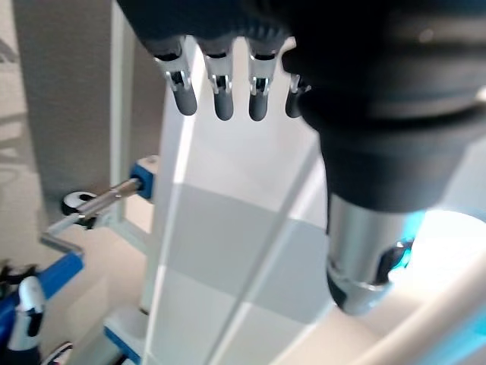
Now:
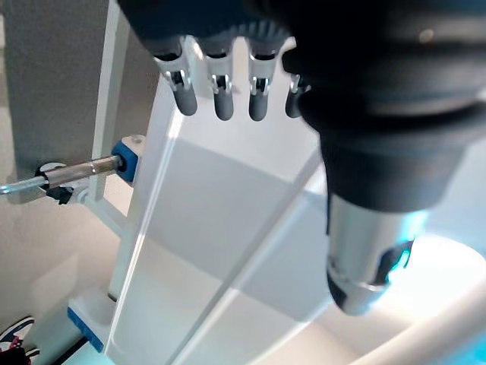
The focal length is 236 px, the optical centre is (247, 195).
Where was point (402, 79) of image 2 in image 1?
on the gripper
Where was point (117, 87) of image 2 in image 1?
[127, 114]
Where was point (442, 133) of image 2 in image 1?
on the gripper
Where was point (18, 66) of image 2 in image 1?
[36, 107]
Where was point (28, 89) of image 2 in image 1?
[47, 127]
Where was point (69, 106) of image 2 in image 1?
[85, 137]
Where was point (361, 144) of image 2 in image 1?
on the gripper
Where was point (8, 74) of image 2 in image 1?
[28, 116]
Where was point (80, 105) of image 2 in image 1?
[95, 135]
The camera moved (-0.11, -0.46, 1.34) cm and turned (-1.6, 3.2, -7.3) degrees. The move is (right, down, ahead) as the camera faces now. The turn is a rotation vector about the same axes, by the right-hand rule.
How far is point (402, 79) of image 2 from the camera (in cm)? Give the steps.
Match in image 1: it moves with the camera, so can't triangulate
Depth by eye: about 4.4 cm
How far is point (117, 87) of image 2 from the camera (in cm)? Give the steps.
Match in image 1: (127, 114)
Lens distortion: small
With the camera's turn undone = (127, 114) rotated by (1.6, -3.2, 7.3) degrees = (121, 88)
Disparity in x = 121 - 117 = 4 px, too small to triangulate
Depth by eye: about 44.3 cm
